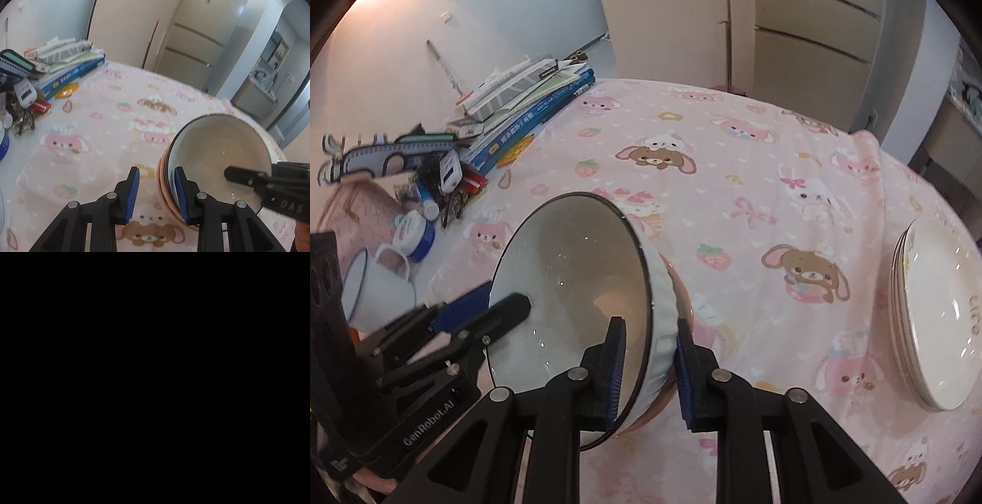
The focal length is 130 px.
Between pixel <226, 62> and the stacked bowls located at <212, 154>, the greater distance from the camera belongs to pixel <226, 62>.
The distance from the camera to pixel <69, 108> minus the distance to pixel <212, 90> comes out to -1313 mm.
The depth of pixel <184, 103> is 368 mm.
